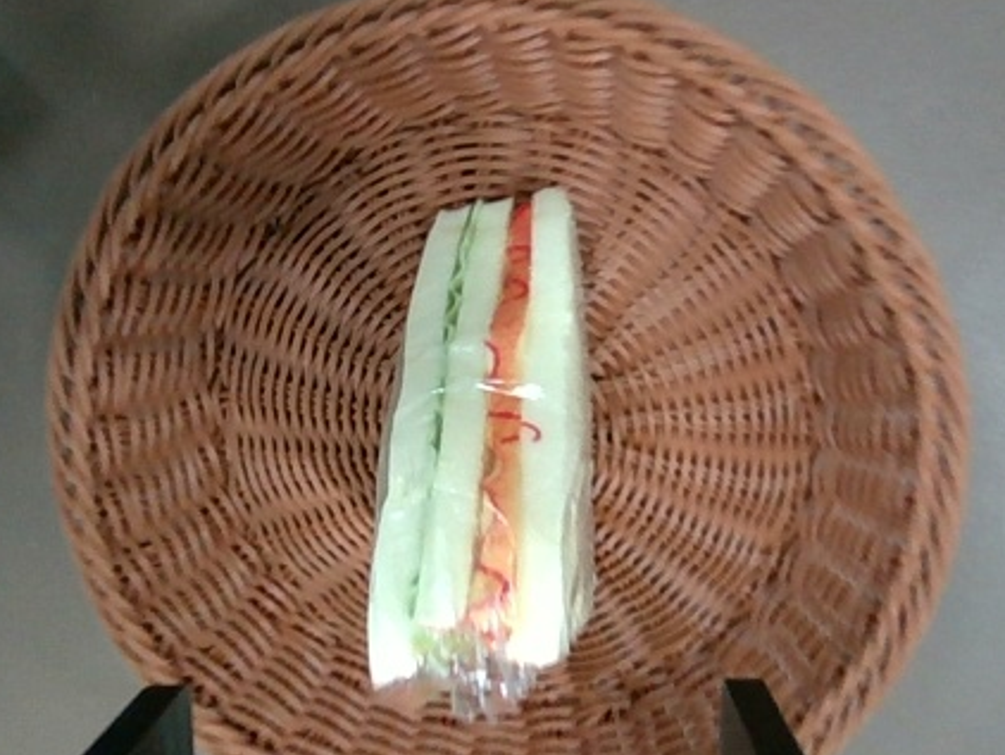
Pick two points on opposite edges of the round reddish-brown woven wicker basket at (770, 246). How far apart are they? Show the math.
Real span ≈ 28.4 cm
Edges: (129, 659), (882, 183)
Span in the image = √((882 − 129)² + (659 − 183)²) = 891 px
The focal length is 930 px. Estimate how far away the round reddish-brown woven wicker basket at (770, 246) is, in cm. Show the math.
Distance from the camera = focal length × real span / span in the image = 930 × 28.4 / 891 = 29.6 cm
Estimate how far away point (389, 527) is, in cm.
23.8
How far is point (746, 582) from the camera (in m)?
0.334
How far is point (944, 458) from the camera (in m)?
0.283
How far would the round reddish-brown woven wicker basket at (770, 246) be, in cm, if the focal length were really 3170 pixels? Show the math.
Distance from the camera = focal length × real span / span in the image = 3170 × 28.4 / 891 = 101.0 cm
